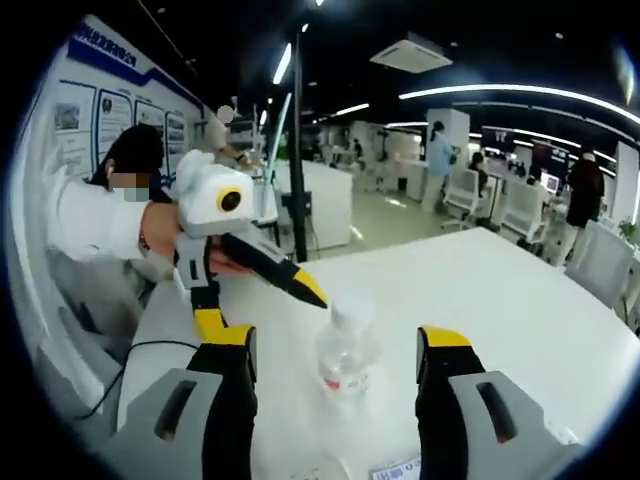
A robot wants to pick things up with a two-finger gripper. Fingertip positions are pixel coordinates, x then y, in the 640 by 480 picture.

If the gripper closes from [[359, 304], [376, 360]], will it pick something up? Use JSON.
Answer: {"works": true}

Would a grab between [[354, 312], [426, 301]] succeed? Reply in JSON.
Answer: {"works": false, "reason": "finger_hits_object"}

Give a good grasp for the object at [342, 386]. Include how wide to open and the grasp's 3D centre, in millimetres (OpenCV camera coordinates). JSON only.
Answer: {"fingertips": [[313, 348], [384, 316]], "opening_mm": 71, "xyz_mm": [17, 82, 162]}

